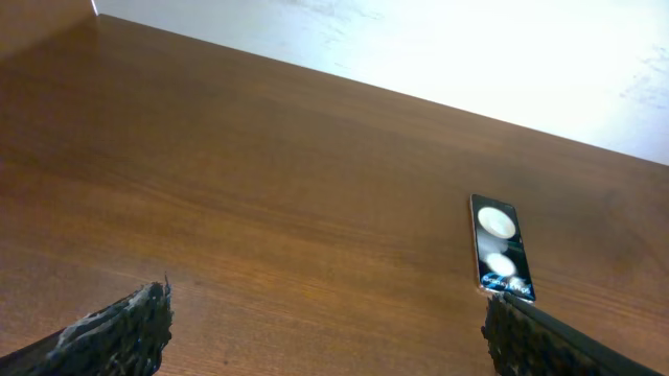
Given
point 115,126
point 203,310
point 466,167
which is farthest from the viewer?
point 466,167

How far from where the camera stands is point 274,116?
56.4 cm

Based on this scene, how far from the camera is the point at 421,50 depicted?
0.648 m

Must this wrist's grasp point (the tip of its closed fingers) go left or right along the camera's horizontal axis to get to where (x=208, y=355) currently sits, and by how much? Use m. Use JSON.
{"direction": "left", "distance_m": 0.112}

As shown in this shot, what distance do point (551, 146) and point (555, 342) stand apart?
0.743 meters

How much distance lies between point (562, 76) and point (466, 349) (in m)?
0.564

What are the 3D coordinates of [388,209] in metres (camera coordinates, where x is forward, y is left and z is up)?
(0.470, -0.074, -0.029)

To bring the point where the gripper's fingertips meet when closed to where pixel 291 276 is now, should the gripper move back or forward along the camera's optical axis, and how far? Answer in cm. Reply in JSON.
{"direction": "forward", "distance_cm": 27.6}

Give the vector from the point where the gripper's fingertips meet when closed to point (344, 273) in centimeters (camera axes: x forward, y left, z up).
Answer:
(29.2, -1.2, -6.3)

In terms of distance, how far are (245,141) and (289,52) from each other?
277mm

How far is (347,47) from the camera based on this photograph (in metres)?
0.664

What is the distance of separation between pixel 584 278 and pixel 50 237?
64.7 centimetres

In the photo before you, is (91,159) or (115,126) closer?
(91,159)

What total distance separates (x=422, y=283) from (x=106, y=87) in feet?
1.808

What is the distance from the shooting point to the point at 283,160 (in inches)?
19.54

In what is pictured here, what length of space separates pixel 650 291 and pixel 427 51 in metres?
0.515

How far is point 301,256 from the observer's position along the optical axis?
0.392 m

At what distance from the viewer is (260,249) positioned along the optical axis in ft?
1.269

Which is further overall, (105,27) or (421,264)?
(105,27)

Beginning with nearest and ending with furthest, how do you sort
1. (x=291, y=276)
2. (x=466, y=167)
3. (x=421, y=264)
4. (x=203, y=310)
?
(x=203, y=310) → (x=291, y=276) → (x=421, y=264) → (x=466, y=167)

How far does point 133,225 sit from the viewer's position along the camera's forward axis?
37.3 centimetres

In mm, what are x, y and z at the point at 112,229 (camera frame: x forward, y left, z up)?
(365, 242, -44)

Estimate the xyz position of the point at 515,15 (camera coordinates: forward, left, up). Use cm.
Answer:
(58.4, -31.4, 30.2)

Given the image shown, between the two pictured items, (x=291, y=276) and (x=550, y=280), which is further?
(x=550, y=280)

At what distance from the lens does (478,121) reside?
0.697 meters

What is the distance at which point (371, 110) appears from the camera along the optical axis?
0.641 metres

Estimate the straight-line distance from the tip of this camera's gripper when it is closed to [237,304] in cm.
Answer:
27.4
